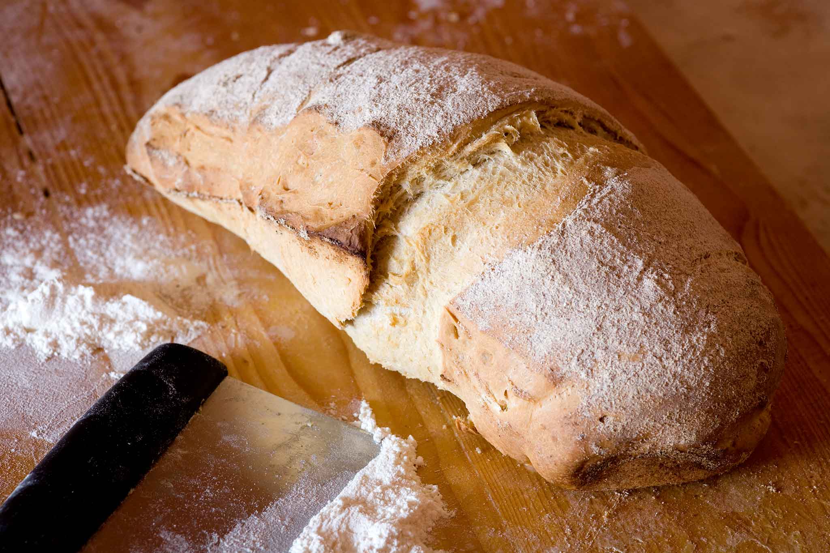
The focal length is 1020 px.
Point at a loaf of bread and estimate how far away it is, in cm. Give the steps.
Location: (486, 250)
Opposite edges: (187, 81), (764, 409)
Apparent span = sqrt((764 - 187)**2 + (409 - 81)**2) = 664 px
True span ~ 27.0 cm
Distance = focal length * true span / apparent span = 1020 * 27.0 / 664 = 41.5 cm
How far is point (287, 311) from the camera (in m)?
0.50
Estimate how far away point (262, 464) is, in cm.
42.1
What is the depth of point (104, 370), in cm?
46.7
